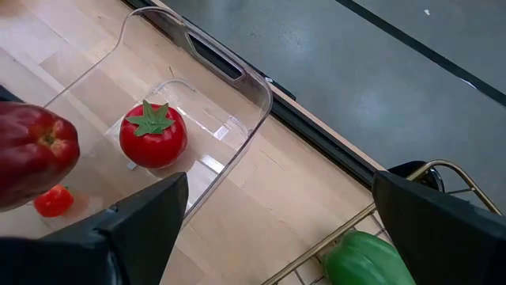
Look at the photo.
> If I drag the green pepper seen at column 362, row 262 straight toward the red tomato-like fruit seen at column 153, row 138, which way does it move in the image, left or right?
left
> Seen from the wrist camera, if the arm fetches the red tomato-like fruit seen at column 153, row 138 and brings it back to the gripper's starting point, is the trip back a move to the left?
no
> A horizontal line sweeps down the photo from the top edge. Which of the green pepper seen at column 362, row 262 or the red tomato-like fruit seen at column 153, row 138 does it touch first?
the red tomato-like fruit
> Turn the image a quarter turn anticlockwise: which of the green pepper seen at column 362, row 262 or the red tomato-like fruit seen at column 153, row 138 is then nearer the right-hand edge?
the green pepper
